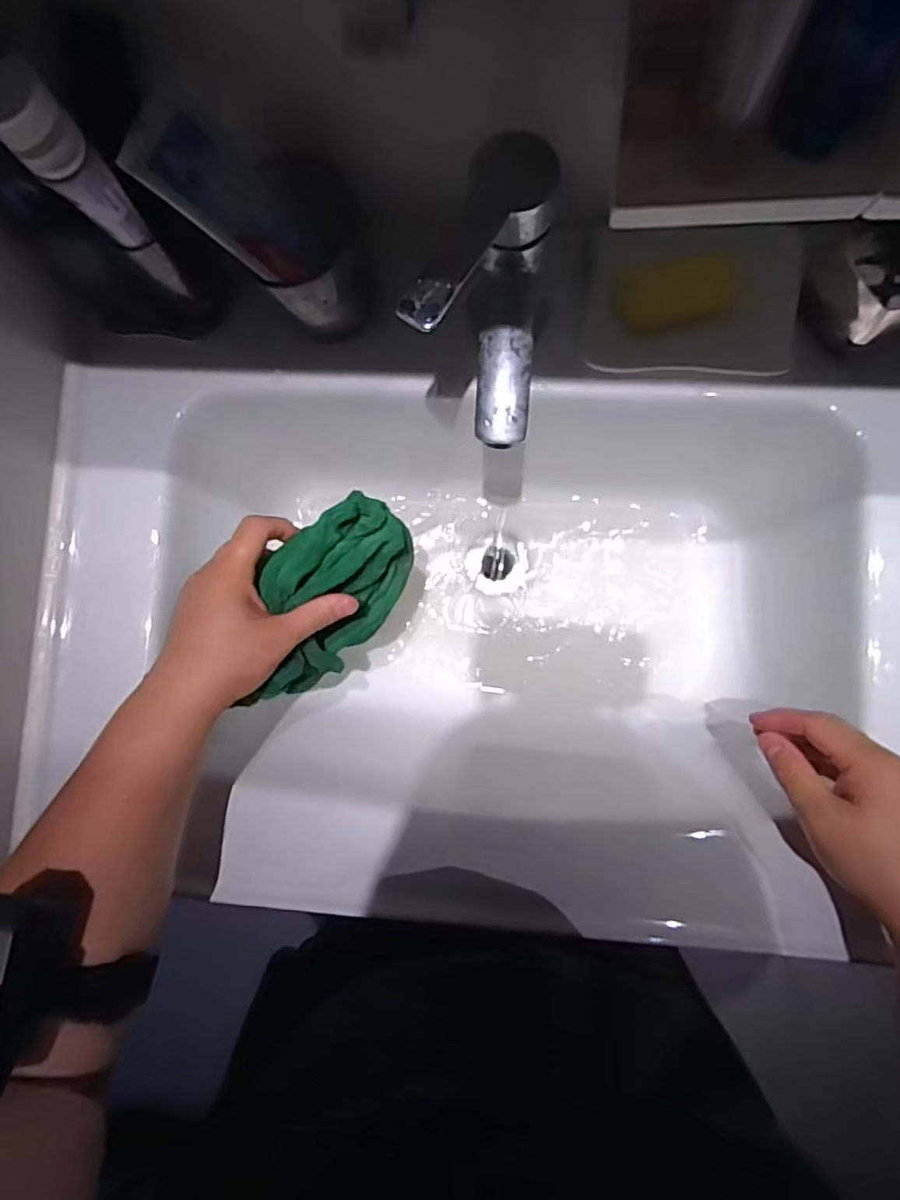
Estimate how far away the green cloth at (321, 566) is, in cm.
40.3
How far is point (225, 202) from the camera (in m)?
0.344
